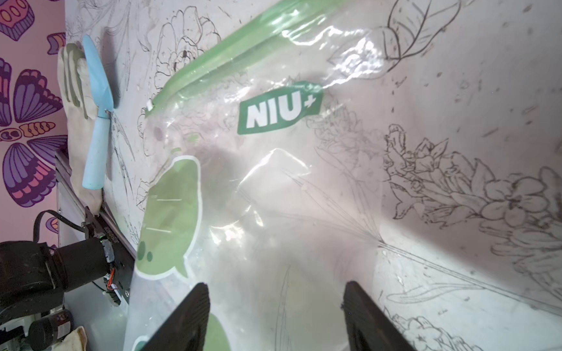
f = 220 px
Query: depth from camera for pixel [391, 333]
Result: around 6.9 cm
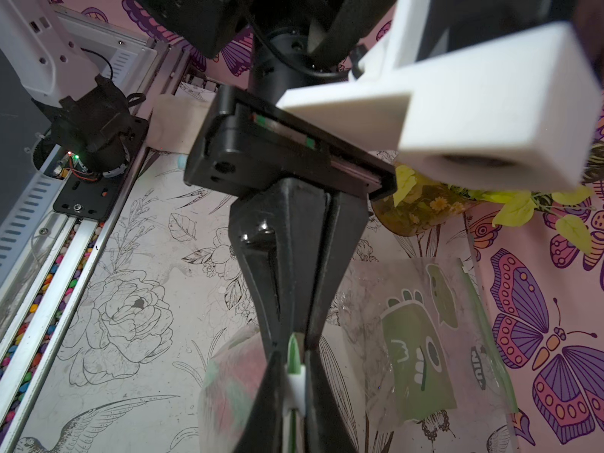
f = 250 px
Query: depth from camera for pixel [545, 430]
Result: around 44.7 cm
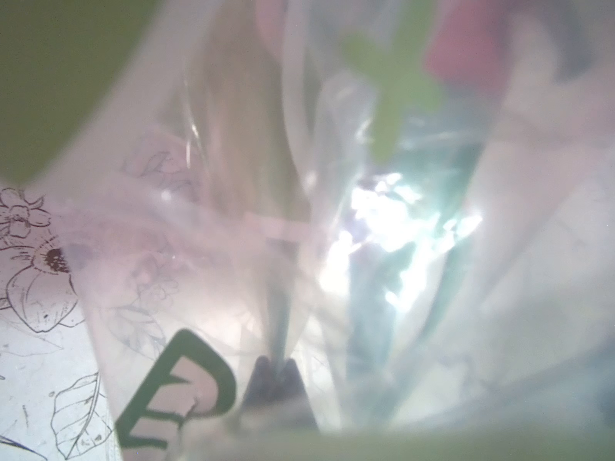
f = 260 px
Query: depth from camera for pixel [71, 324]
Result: around 13.2 cm
